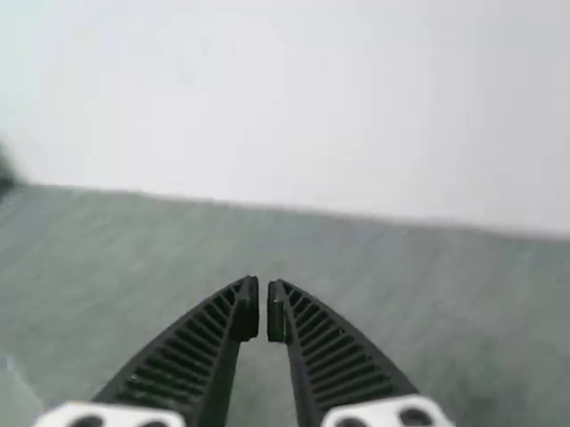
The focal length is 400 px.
<question>Is point (386,352) less than 20 cm out from the lens?</question>
<answer>No.</answer>
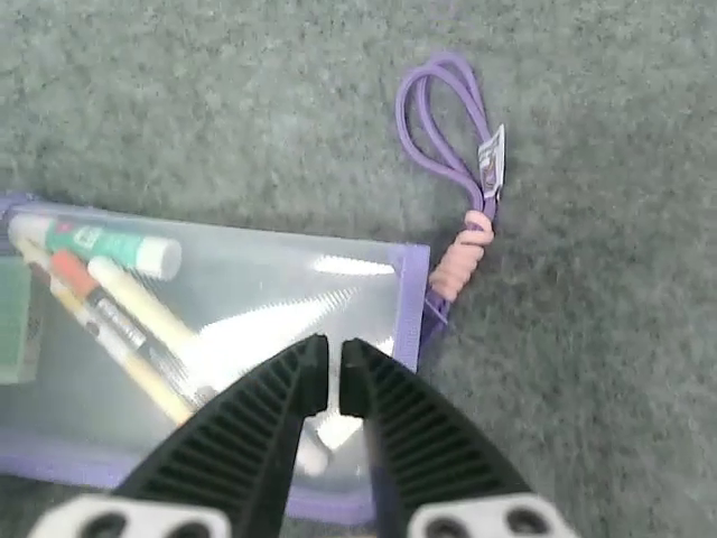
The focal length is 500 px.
<question>Is point (219,210) less than 50 cm out from the lens?</question>
<answer>Yes.</answer>
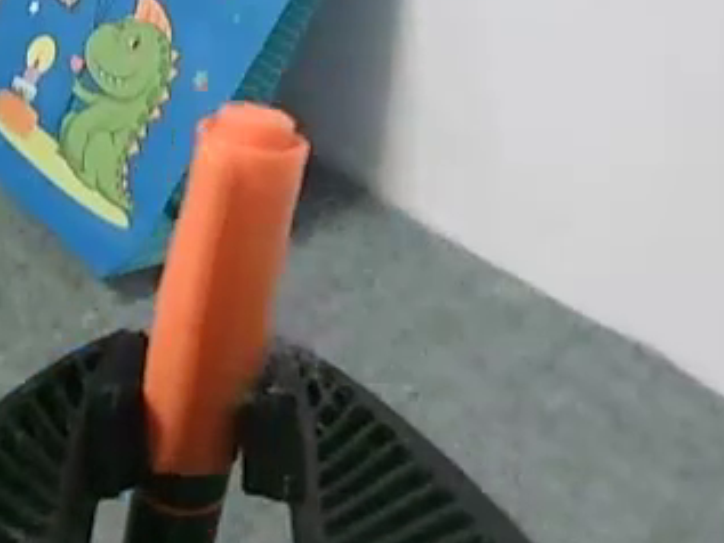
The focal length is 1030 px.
<question>Is point (485,347) less than 90 cm out from the lens?</question>
<answer>Yes.</answer>
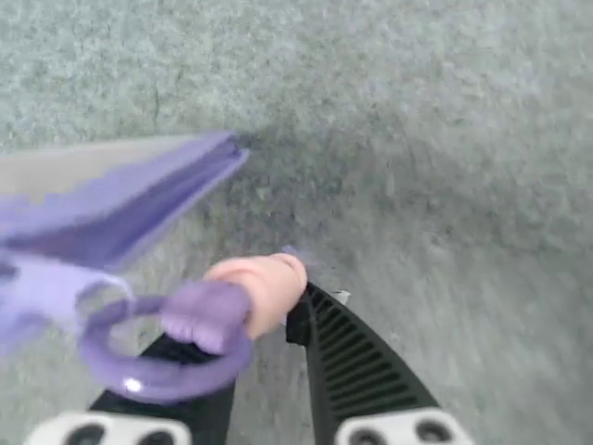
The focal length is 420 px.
<question>Is point (88,122) less than 20 cm out from the lens?</question>
<answer>No.</answer>
